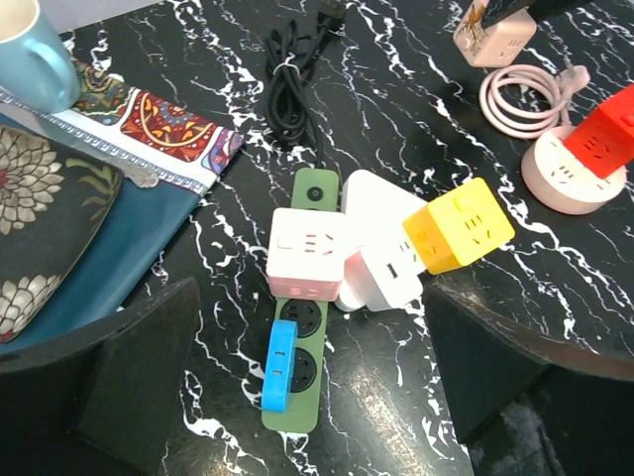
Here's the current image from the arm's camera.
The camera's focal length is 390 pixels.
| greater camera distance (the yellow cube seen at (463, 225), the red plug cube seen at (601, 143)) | the red plug cube |
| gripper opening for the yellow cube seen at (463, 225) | 3.1 in |
